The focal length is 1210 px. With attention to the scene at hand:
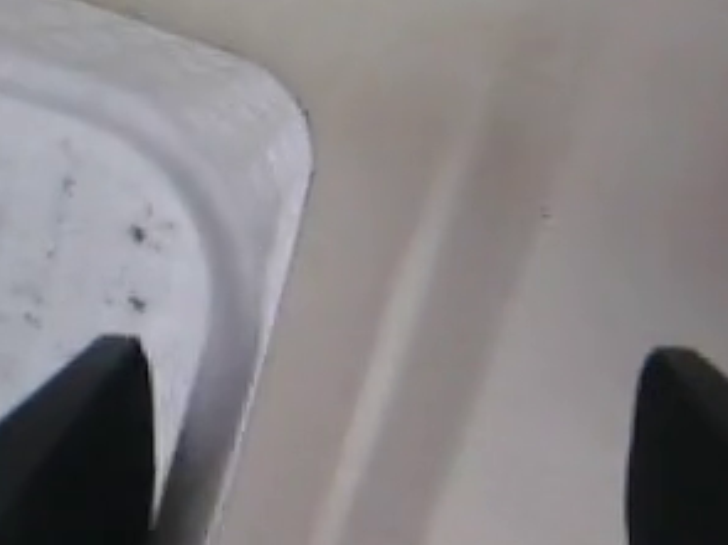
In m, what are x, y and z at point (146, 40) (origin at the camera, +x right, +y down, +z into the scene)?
(-0.031, -0.033, 0.173)

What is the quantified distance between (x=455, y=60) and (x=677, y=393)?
8.1cm

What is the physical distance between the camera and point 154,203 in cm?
18.4

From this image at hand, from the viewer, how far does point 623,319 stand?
0.597 feet

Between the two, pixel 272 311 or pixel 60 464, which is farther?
pixel 272 311

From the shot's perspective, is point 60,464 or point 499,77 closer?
point 60,464

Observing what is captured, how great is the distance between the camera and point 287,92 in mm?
179

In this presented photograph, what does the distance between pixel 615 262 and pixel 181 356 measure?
0.067 m

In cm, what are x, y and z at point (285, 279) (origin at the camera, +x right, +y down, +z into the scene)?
(-1.2, 0.1, 18.5)

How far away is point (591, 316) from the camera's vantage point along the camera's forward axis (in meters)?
0.183

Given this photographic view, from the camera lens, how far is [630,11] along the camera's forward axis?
0.558 feet

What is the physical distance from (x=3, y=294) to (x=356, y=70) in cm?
6.6

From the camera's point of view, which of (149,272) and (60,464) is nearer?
(60,464)

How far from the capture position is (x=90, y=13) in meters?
0.175

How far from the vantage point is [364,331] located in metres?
0.188

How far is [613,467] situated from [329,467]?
43 mm

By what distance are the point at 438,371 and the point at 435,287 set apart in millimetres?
13

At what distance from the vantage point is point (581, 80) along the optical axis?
174mm

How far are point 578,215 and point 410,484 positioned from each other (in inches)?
1.96

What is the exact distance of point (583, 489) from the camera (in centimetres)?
19.0

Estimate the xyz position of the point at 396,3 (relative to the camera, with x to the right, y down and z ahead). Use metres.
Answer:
(0.005, -0.039, 0.174)
